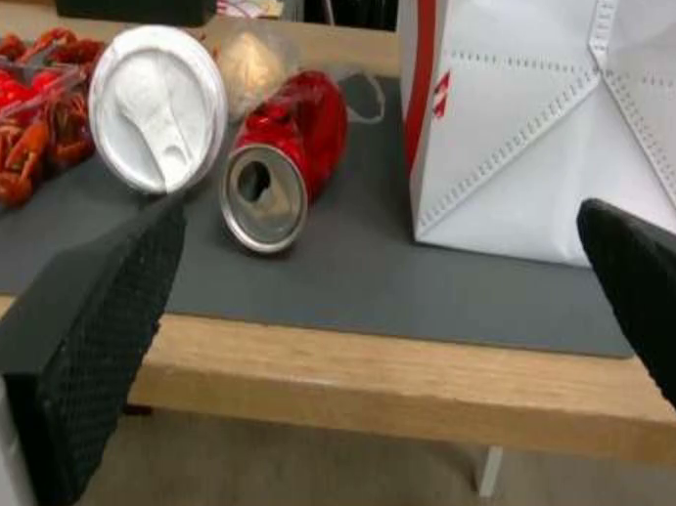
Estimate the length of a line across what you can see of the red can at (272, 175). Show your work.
Physical size ≈ 13.3 cm
Opposite edges: (238, 240), (326, 76)
Apparent size = √((326 - 238)² + (240 - 76)²) = 186 px
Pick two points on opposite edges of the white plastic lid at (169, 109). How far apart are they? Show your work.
Physical size ≈ 8.7 cm
Opposite edges: (89, 109), (226, 109)
Apparent size = 226 - 89 = 137 px
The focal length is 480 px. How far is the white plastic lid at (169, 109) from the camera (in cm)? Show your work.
Distance = focal length × physical size / apparent size = 480 × 8.7 / 137 = 30.5 cm
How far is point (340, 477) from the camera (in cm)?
108.1
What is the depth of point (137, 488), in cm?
101.9
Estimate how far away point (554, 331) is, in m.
0.258
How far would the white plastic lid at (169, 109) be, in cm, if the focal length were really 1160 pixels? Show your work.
Distance = focal length × physical size / apparent size = 1160 × 8.7 / 137 = 73.7 cm
